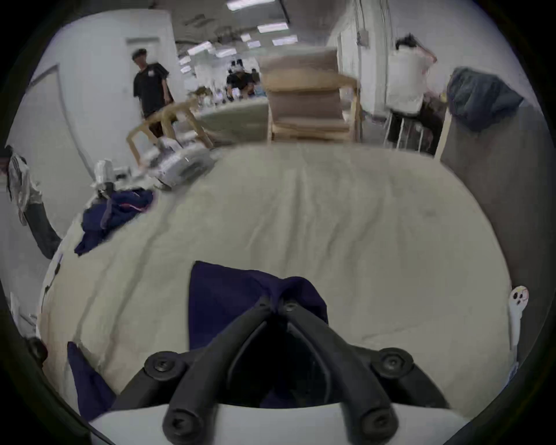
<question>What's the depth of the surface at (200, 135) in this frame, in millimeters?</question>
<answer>949mm</answer>
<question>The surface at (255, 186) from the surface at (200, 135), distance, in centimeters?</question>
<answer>92.3cm</answer>
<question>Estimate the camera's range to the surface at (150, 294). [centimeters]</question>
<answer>19.5cm</answer>
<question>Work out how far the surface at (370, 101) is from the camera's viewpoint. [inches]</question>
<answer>85.2in</answer>
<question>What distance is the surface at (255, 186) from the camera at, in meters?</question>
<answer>0.359m</answer>
